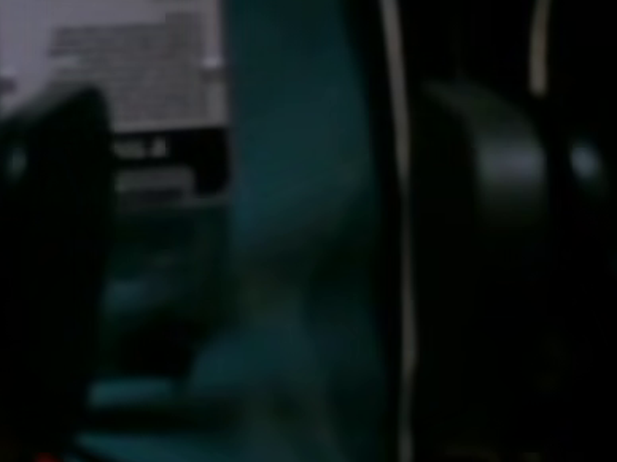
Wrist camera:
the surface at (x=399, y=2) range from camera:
19.9 cm
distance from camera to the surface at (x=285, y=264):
19.7 cm
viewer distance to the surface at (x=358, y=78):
19.8 cm
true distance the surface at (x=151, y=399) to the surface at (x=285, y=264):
4.2 cm
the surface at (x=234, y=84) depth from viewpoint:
19.1 cm
